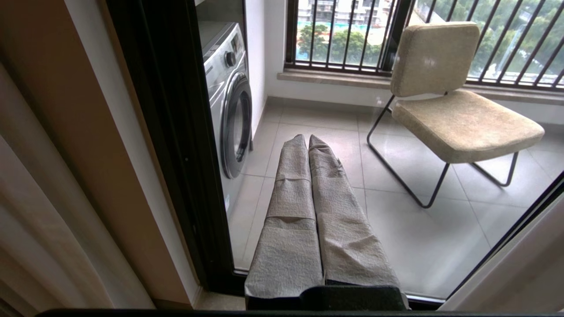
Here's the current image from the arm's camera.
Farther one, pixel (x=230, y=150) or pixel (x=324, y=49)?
That's pixel (x=324, y=49).
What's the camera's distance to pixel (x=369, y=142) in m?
Roughly 1.86 m from the viewpoint.
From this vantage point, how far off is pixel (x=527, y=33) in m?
Looks like 1.75 m.
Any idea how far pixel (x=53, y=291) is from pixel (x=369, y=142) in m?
About 1.67 m apart.
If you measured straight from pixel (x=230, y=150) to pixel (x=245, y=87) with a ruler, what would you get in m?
The distance is about 0.32 m.
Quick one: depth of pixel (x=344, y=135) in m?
Somewhere near 1.91 m.
